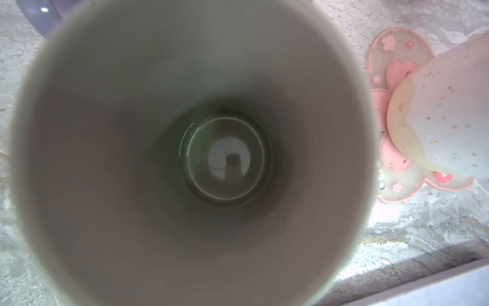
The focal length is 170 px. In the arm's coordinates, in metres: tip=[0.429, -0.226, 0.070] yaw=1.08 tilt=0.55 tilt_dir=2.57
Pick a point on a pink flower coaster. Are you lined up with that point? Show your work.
Pink flower coaster: pixel (399, 52)
Spot straight below the gripper: (237, 217)
Offset right in the picture ≈ 0.158 m
Offset up in the picture ≈ 0.144 m
Picture right, in the arm's axes = (cos(yaw), sin(yaw)) = (cos(1.08), sin(1.08)) = (0.471, 0.882)
Picture up, in the arm's axes = (-sin(yaw), cos(yaw)) = (-0.882, 0.471)
Move = offset right × picture right + offset up × picture up = 0.158 × (0.471, 0.882) + 0.144 × (-0.882, 0.471) = (-0.053, 0.207) m
New position = tip + move = (0.429, -0.226) + (-0.053, 0.207) = (0.376, -0.019) m
Distance to move = √((-0.053)² + 0.207²) = 0.214 m
Lined up (within 0.02 m)? 0.214 ≥ 0.02, so no
